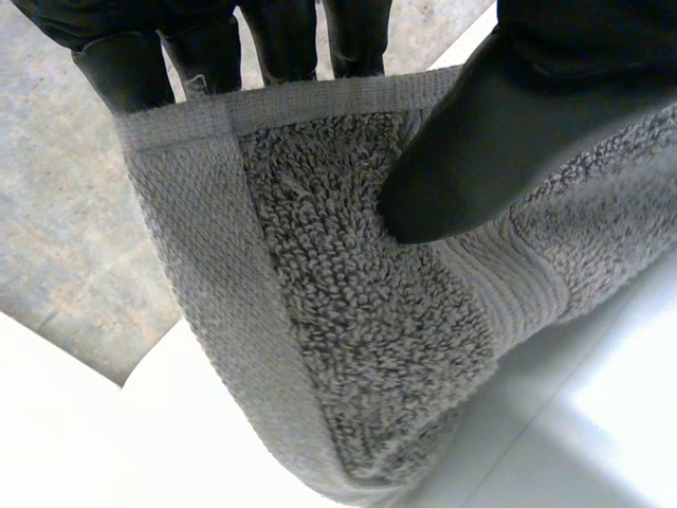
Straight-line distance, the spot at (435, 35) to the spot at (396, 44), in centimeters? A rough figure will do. 8
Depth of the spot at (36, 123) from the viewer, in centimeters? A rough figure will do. 53
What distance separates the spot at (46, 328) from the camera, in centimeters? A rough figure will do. 58
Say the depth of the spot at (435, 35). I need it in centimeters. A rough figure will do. 71
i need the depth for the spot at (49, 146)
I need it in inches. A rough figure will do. 21
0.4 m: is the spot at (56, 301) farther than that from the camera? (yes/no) Yes
